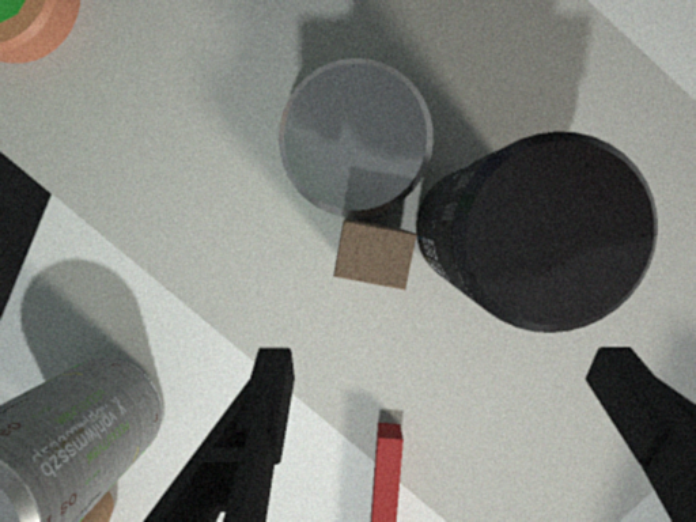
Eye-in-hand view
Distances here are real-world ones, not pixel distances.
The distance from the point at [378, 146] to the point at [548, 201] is 0.10 meters.
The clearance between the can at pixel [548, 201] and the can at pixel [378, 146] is 0.01 meters.
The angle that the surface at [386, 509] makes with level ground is 0 deg.
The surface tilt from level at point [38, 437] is 90 deg.
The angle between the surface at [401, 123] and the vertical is 90 deg.
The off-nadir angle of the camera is 7 deg.
